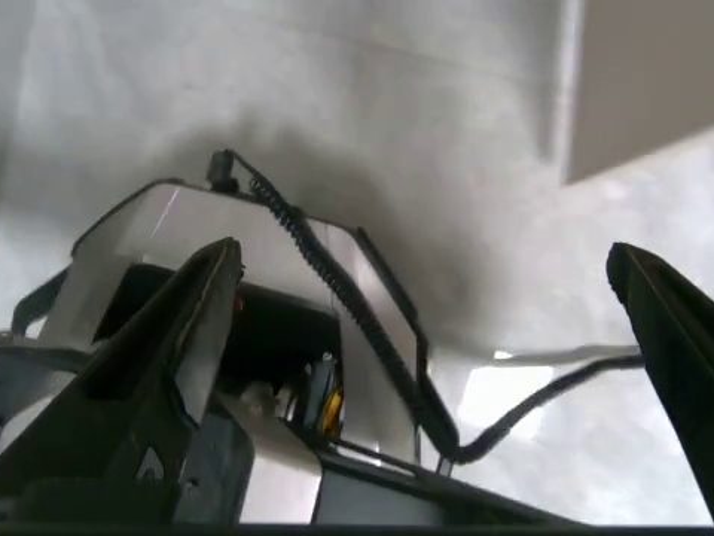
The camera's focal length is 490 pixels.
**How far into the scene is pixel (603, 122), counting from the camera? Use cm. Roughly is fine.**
Maybe 60 cm.

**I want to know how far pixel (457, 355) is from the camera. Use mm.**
Estimated at 750 mm.

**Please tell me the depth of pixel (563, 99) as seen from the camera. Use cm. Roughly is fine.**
Close to 70 cm.

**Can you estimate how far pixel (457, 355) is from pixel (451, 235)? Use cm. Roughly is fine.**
19 cm or so.

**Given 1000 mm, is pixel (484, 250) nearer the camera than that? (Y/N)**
Y

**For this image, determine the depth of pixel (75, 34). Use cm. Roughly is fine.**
I'd estimate 84 cm.

